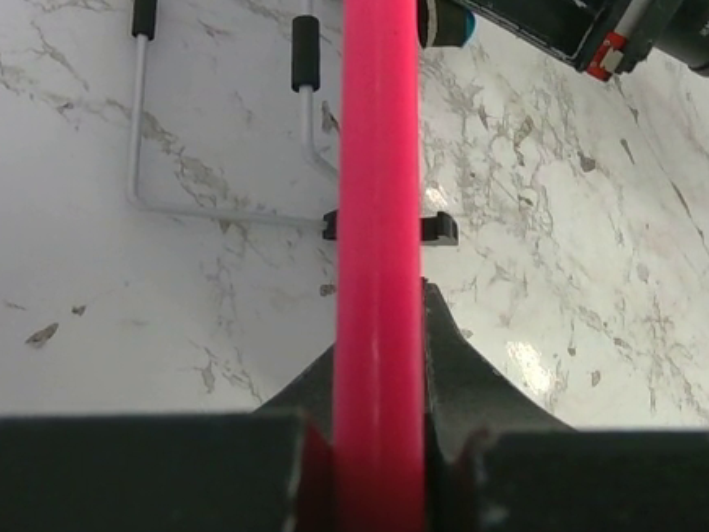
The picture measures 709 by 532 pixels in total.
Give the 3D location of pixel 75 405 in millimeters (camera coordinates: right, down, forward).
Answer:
(-112, 56, 273)

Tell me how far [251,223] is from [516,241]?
0.169 meters

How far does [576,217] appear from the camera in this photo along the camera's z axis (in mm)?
421

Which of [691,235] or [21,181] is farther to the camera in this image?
[691,235]

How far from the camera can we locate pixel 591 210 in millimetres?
428

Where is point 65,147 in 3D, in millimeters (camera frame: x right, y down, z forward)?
(-126, -53, 289)

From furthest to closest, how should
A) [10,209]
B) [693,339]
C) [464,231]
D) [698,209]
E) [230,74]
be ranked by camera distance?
[698,209], [693,339], [464,231], [230,74], [10,209]

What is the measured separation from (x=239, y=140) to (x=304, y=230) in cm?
5.6

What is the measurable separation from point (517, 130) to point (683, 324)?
191 millimetres

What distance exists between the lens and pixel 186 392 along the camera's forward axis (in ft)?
0.958

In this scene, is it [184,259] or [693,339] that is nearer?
[184,259]

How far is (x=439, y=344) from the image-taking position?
0.345 feet

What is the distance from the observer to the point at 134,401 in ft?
0.926

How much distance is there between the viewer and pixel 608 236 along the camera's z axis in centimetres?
43.1

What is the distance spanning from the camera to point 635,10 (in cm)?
24.4

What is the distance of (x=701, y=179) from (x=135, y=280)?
0.438m

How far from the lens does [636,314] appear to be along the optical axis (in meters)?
0.428

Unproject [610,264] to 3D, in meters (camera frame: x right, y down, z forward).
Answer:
(0.176, -0.001, 0.426)

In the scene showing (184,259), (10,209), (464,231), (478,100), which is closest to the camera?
(10,209)

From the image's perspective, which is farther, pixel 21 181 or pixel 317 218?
pixel 317 218

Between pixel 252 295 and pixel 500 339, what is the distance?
0.489 ft

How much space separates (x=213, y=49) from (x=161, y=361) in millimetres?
157

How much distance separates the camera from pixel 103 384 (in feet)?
0.913
